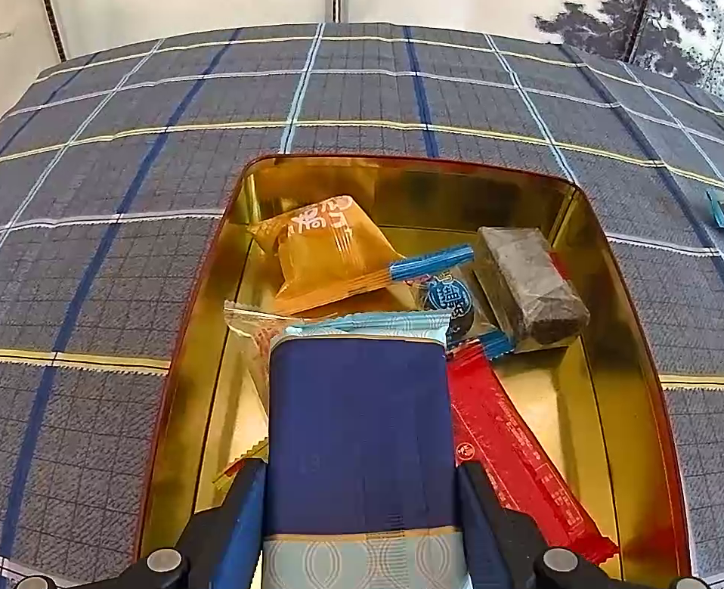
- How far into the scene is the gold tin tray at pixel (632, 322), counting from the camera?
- 172 mm
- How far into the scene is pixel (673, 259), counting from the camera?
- 269 mm
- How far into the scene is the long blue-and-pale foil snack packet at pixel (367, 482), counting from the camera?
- 100 mm
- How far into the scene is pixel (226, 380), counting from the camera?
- 200 mm
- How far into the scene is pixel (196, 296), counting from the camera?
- 168 mm
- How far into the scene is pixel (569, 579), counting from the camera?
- 61 mm
